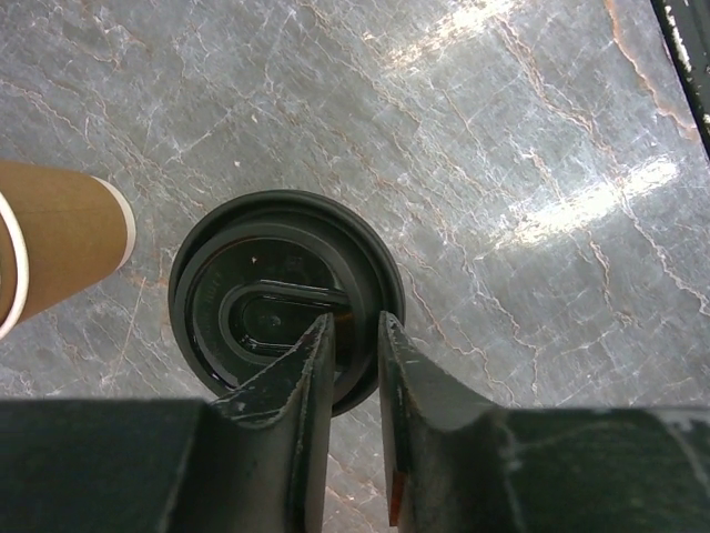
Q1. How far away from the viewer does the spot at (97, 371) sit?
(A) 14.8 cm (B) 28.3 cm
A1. B

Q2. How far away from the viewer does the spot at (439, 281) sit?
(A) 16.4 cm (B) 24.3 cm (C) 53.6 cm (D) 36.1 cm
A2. B

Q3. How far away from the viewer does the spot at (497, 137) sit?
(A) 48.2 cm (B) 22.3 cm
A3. B

